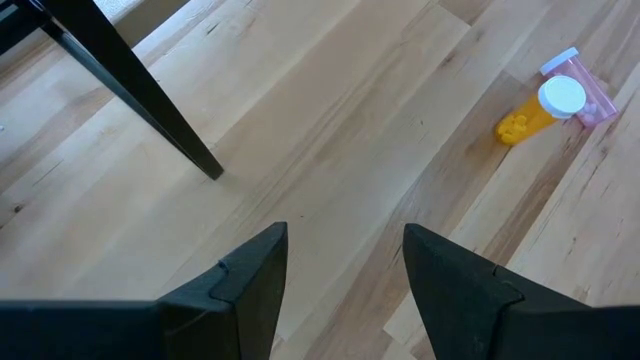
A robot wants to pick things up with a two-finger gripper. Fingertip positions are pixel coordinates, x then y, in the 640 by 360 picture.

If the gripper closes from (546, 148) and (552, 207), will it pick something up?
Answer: No

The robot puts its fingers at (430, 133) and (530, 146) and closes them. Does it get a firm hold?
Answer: No

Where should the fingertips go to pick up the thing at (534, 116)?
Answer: [[511, 90], [556, 142]]

